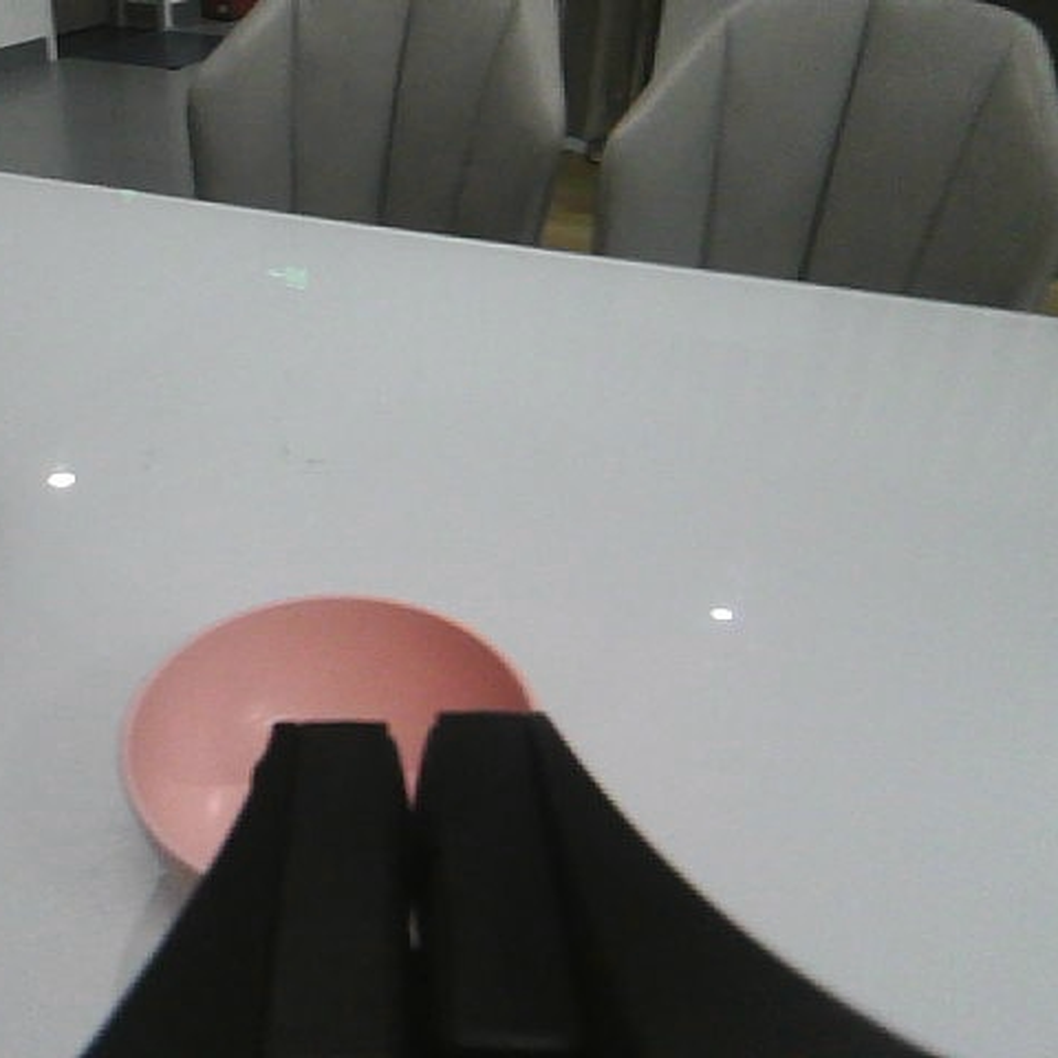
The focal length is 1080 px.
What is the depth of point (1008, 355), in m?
0.747
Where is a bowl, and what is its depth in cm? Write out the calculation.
Pixel: (336, 655)
Opposite edges: (125, 779), (484, 642)
Size in pixels = sqrt((484 - 125)^2 + (779 - 642)^2) = 384 px
Actual size ≈ 13.4 cm
Depth = focal length * actual size / size in pixels = 1080 * 13.4 / 384 = 37.7 cm
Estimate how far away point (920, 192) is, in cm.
116.5
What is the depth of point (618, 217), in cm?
120.5
